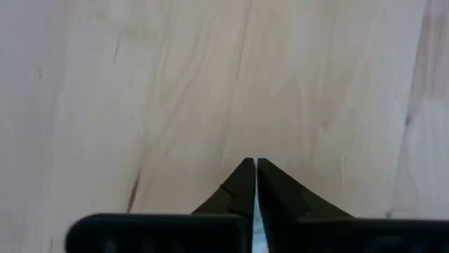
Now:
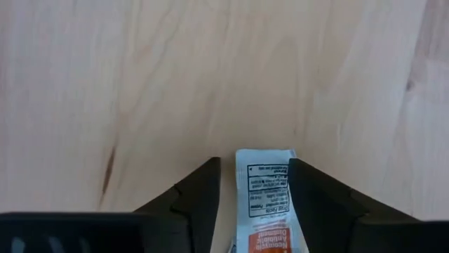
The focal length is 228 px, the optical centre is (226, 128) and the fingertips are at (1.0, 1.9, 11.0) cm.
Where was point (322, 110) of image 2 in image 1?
[325, 143]
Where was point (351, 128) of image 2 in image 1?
[354, 159]
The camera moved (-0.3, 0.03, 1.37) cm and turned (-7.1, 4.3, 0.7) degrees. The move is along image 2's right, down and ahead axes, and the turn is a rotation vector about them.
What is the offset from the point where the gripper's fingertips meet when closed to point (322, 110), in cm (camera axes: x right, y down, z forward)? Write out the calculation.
Same point in image 1: (325, 143)
Lens distortion: small
Without the rotation = (325, 143) rotated by (7.1, -4.3, -0.7) degrees = (305, 114)
Shift in x = 305 - 322 = -17 px
Pixels from centre = 305 - 226 = 79 px
Depth = (focal length * move right - pixels from centre * move ahead) / shift = (228 * (-0.3) - 79 * 1.37) / (-17) = (-68.4 - 108.23) / (-17) = -176.63 / (-17) = 10.4 cm
Right of the camera = (x - centre x) * depth / focal length = (322 - 226) * 10.4 / 228 = 4.4 cm
Down from the camera = (y - centre y) * depth / focal length = (110 - 128) * 10.4 / 228 = -0.8 cm
From the fingertips = (right, down, depth) - fingertips = (4.4, -0.8, 10.4) - (1.0, 1.9, 11.0) = (3.4, -2.7, -0.6) cm
Would closing now pinch that exact spot? no
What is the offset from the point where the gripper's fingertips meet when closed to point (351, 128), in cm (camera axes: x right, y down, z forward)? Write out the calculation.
Same point in image 1: (354, 159)
Lens distortion: small
Without the rotation = (354, 159) rotated by (7.1, -4.3, -0.7) degrees = (332, 129)
Shift in x = 332 - 351 = -19 px
Pixels from centre = 332 - 226 = 106 px
Depth = (focal length * move right - pixels from centre * move ahead) / shift = (228 * (-0.3) - 106 * 1.37) / (-19) = (-68.4 - 145.22) / (-19) = -213.62 / (-19) = 11.2 cm
Right of the camera = (x - centre x) * depth / focal length = (351 - 226) * 11.2 / 228 = 6.1 cm
Down from the camera = (y - centre y) * depth / focal length = (128 - 128) * 11.2 / 228 = 0.0 cm
From the fingertips = (right, down, depth) - fingertips = (6.1, 0.0, 11.2) - (1.0, 1.9, 11.0) = (5.1, -1.9, 0.2) cm
Would closing now pinch that exact spot? no
